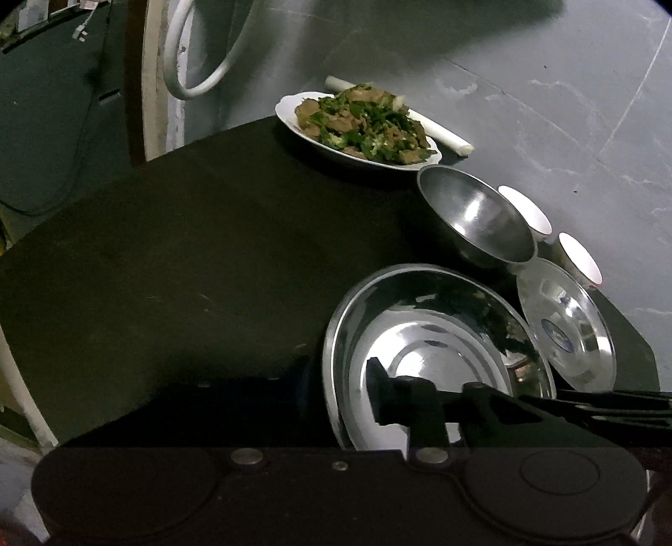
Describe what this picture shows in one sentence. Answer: A dark tabletop against a grey tiled wall holds a plate of cooked food with green pieces, shiny metal bowls, a metal plate and two white cups, with a black gripper in the foreground.
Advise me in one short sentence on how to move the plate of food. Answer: Keep it level and hold it firmly by the rim so the food doesn't spill.
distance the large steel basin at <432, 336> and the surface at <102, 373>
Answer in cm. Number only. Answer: 19.0
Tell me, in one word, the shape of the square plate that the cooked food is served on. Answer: Round
